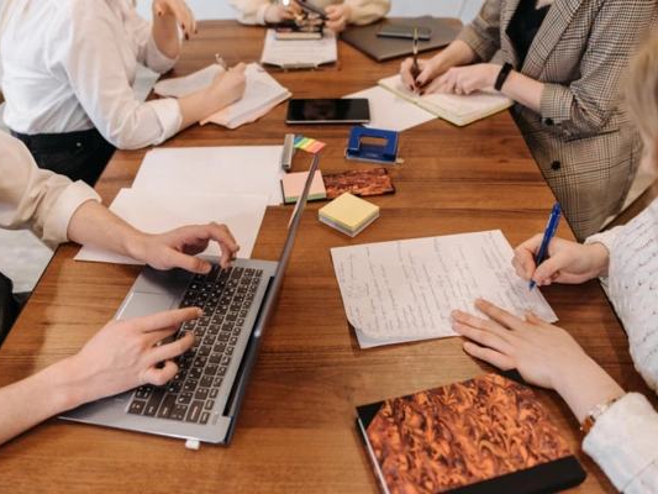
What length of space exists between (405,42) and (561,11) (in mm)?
481

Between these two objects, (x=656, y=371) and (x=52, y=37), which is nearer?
(x=656, y=371)

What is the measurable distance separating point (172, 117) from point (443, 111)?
0.60 m

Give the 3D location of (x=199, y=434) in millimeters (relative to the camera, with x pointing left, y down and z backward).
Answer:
(146, 210, -573)

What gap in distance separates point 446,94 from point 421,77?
75mm

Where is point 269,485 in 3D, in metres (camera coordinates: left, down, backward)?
(0.06, 0.25, -0.54)

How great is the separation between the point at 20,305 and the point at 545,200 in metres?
0.99

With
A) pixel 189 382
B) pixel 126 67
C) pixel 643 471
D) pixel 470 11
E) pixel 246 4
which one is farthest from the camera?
pixel 470 11

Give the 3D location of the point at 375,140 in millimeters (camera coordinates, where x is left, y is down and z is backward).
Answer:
(-98, -224, -1076)

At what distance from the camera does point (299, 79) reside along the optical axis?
133 cm

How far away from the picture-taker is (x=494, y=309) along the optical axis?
0.71 meters

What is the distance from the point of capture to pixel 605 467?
1.79ft

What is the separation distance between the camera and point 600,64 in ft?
3.48

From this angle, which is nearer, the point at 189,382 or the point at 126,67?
the point at 189,382

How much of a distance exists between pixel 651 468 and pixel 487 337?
8.5 inches

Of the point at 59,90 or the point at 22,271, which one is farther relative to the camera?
the point at 22,271

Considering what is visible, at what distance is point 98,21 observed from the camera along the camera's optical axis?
101 cm

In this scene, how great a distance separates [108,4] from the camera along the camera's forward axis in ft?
3.88

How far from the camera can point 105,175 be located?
101 centimetres

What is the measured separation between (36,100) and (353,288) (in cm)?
92

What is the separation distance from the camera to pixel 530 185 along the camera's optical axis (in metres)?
0.95

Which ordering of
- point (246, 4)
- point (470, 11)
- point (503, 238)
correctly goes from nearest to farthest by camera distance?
point (503, 238)
point (246, 4)
point (470, 11)

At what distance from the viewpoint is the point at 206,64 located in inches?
56.3
